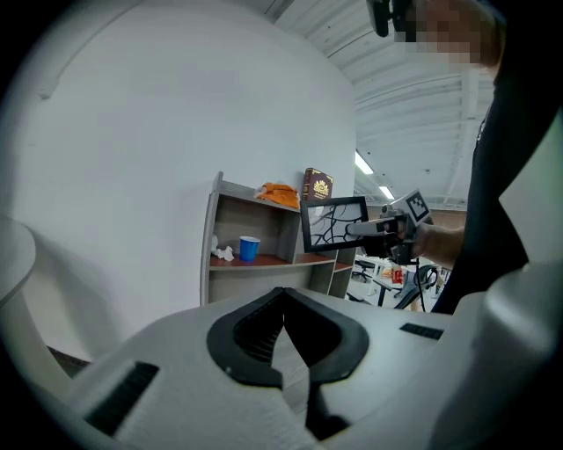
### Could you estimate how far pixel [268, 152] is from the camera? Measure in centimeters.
55cm.

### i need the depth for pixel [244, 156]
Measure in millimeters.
490mm.

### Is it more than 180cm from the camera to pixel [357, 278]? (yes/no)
Yes.

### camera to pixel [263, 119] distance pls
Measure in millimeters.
512mm.

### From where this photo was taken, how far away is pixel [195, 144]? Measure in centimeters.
38cm.

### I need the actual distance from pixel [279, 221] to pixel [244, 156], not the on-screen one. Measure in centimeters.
32cm.

